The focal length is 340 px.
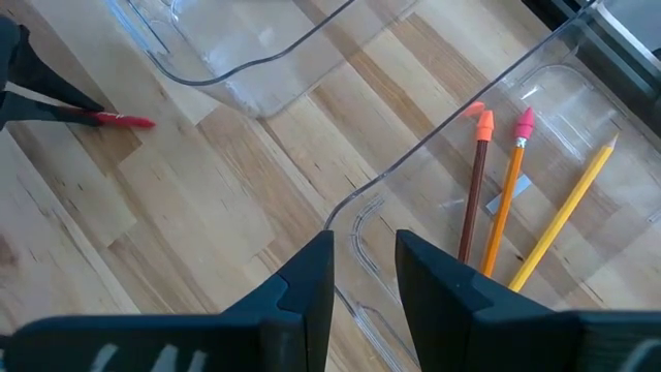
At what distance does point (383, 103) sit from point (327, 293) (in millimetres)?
223

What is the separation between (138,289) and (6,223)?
0.135m

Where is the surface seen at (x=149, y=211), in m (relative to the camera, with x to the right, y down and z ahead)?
(-0.160, 0.020, 0.285)

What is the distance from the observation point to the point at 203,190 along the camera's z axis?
11.15 inches

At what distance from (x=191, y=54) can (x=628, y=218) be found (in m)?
0.385

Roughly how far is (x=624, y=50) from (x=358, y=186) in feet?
0.742

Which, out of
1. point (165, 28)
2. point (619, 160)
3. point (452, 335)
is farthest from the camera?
point (165, 28)

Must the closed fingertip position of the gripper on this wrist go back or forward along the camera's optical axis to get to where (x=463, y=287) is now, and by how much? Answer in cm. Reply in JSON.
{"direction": "back", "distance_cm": 4.1}

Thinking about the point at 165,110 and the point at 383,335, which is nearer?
the point at 383,335

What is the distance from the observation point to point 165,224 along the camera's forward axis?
0.283m

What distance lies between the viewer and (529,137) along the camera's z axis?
0.883ft

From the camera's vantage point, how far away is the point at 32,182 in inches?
11.53

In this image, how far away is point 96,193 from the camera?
289 mm

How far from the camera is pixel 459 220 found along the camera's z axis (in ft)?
0.880

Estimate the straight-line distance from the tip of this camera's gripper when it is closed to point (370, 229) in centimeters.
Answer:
16.5

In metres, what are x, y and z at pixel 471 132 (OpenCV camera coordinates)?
(0.109, -0.044, 0.273)

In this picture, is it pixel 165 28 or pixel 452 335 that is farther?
pixel 165 28

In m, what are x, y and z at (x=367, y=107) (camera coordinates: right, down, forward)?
(0.025, -0.066, 0.281)

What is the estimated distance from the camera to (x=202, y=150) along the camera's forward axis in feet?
0.939

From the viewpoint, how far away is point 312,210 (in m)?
0.277

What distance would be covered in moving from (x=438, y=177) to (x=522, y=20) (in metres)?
0.150

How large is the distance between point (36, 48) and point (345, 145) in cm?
29.7

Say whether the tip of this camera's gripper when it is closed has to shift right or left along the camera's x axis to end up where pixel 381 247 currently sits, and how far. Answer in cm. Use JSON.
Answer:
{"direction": "right", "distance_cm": 2.5}

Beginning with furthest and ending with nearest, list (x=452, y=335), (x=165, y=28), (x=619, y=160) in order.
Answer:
(x=165, y=28) > (x=619, y=160) > (x=452, y=335)

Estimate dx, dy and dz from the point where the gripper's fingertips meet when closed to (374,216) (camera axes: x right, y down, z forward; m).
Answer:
(0.019, 0.005, 0.164)

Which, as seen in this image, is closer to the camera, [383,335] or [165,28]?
[383,335]

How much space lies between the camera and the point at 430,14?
0.931 feet
